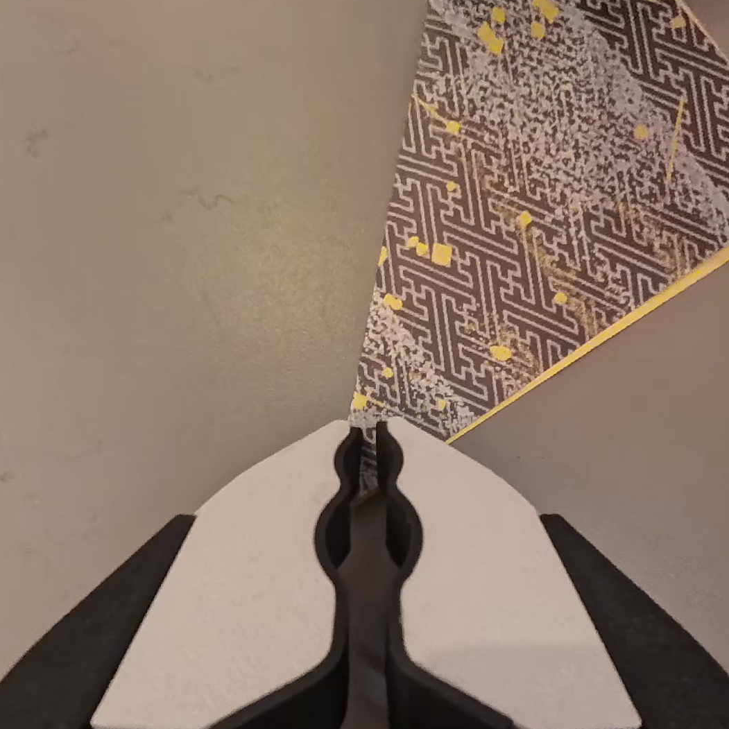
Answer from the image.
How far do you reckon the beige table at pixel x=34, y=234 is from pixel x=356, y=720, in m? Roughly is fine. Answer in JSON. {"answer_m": 0.16}
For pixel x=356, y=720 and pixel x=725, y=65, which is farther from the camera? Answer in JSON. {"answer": "pixel x=725, y=65"}
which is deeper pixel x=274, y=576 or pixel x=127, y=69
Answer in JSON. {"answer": "pixel x=127, y=69"}
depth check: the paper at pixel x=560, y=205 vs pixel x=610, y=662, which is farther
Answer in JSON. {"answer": "paper at pixel x=560, y=205"}
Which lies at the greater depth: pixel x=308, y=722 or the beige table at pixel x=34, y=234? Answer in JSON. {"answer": "beige table at pixel x=34, y=234"}
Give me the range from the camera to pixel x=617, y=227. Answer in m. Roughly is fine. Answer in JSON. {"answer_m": 0.15}
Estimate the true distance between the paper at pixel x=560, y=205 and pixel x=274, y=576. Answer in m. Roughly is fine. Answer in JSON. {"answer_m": 0.12}
